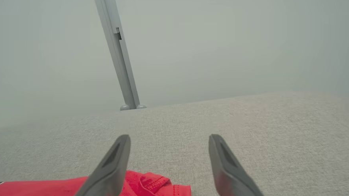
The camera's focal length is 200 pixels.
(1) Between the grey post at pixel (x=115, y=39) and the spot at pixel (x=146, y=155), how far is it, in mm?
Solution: 503 millimeters.
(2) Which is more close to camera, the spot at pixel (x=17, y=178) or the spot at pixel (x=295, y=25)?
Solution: The spot at pixel (x=17, y=178).
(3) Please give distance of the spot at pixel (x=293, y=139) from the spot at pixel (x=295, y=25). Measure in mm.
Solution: 481 millimeters.
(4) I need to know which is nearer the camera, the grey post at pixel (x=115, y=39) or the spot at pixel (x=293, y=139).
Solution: The spot at pixel (x=293, y=139).
